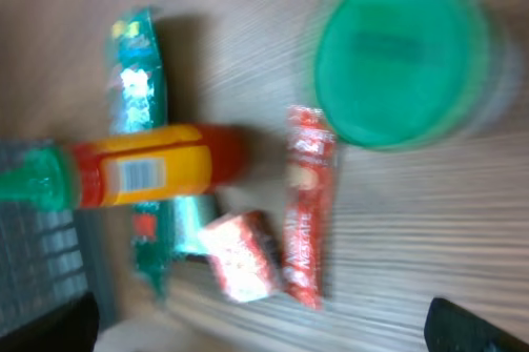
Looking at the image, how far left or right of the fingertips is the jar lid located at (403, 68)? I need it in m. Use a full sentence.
With respect to the gripper tips, the lateral displacement of the jar lid located at (403, 68) is 0.052 m to the right.

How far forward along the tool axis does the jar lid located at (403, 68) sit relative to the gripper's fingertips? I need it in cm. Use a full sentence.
Ignoring sideways offset, the jar lid located at (403, 68) is ahead of the fingertips along the tool axis by 6.1 cm.

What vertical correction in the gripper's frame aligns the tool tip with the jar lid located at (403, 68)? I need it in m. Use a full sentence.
The TCP, moving up or down in gripper coordinates to center on the jar lid located at (403, 68), needs to go 0.059 m up.

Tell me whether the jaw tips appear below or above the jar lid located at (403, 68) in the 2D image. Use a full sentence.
The jaw tips appear below the jar lid located at (403, 68) in the 2D image.

